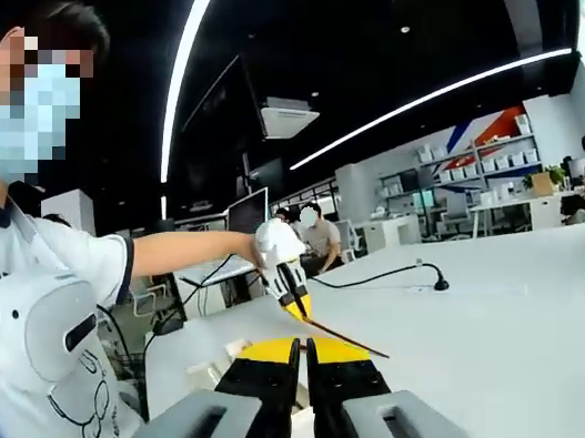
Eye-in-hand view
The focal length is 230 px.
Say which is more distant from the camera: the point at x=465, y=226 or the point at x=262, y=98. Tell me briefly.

The point at x=465, y=226 is more distant.

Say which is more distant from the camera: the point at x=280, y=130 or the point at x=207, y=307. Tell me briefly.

The point at x=280, y=130 is more distant.

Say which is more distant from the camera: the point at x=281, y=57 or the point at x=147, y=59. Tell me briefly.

The point at x=281, y=57 is more distant.

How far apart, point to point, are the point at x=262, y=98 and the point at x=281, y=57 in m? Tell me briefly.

Roughly 0.76 metres.

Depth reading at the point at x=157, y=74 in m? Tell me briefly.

It's roughly 1.95 metres from the lens.

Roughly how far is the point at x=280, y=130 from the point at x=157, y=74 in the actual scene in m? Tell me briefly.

Around 2.05 metres, point to point.

